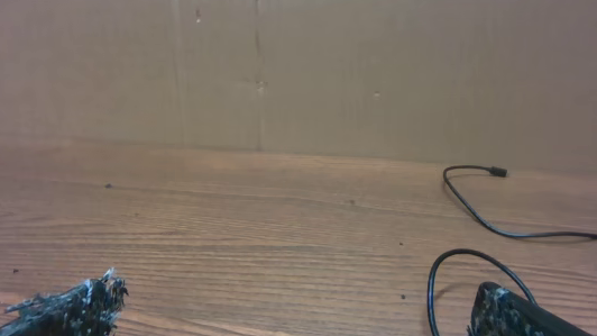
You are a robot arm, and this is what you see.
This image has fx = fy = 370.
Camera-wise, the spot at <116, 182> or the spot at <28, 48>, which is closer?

the spot at <116, 182>

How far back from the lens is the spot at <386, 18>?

53.6 cm

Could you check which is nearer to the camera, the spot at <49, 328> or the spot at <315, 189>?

the spot at <49, 328>

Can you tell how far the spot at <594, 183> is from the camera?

53.9 cm

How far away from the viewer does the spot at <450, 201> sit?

49.7 cm

